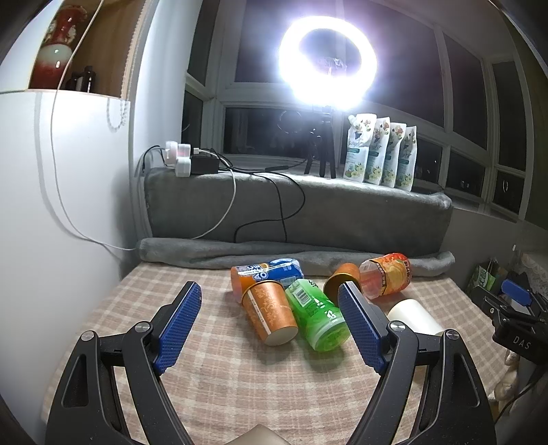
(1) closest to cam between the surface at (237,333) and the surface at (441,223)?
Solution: The surface at (237,333).
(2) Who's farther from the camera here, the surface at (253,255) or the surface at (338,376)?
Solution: The surface at (253,255).
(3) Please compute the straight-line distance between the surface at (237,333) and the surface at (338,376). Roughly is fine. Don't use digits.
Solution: Sixteen centimetres.
